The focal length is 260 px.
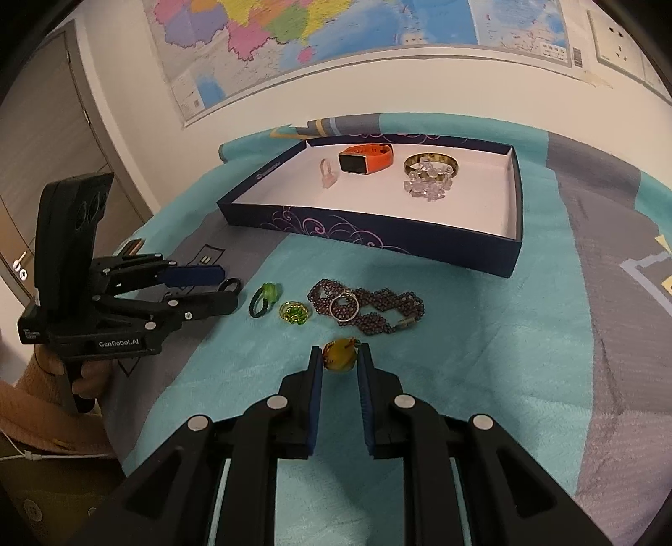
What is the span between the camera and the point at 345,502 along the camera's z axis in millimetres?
88

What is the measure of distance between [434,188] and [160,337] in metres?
0.24

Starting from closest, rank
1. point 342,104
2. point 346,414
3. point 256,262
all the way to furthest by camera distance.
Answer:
point 346,414
point 256,262
point 342,104

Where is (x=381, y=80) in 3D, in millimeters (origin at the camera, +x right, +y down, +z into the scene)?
(67, -320, 291)

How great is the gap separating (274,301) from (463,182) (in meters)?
0.21

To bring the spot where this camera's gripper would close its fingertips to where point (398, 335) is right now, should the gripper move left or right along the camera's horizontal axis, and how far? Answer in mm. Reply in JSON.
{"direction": "right", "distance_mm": 33}

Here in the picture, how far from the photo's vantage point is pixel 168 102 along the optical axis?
1.672 feet

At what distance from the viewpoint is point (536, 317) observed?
120mm

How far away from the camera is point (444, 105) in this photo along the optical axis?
27.6 centimetres

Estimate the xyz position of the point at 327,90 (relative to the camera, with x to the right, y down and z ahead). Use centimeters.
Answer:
(-1.8, -34.2, 34.3)

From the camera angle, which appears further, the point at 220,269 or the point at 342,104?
the point at 342,104

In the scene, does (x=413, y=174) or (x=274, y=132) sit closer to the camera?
(x=413, y=174)

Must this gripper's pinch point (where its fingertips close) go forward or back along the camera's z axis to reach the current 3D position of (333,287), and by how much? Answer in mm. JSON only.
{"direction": "forward", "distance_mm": 46}

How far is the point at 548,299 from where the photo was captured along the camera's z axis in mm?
124

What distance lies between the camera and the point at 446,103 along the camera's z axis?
27.2cm

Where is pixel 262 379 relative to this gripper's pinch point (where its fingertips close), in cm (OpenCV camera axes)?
(-4.6, 1.6, 1.3)

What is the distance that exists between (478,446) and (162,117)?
1038 mm

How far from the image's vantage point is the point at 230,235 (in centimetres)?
26.4

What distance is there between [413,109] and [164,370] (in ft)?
1.45

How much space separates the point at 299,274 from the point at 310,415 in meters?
0.13

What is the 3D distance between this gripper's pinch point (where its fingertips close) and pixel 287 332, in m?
0.05

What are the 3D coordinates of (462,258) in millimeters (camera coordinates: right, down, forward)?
(81, -21, 154)

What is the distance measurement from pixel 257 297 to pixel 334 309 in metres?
0.06

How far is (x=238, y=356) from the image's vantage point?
157mm

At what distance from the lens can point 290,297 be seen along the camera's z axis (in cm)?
18.1

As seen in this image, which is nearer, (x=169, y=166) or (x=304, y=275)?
(x=304, y=275)

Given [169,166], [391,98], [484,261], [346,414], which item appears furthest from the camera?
[169,166]
